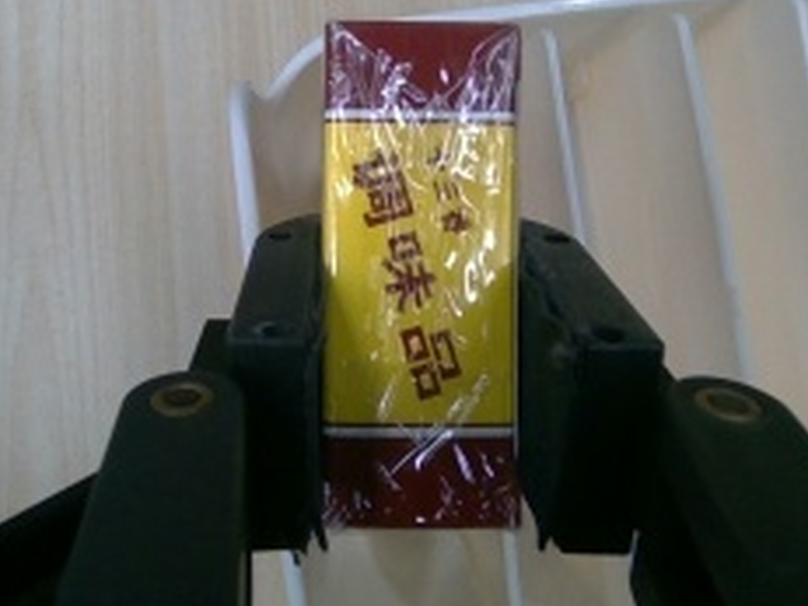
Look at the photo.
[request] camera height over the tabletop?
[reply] 8.5in
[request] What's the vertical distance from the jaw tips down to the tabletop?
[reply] 4.1in
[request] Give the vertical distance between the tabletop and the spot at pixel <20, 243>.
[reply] 0.0in
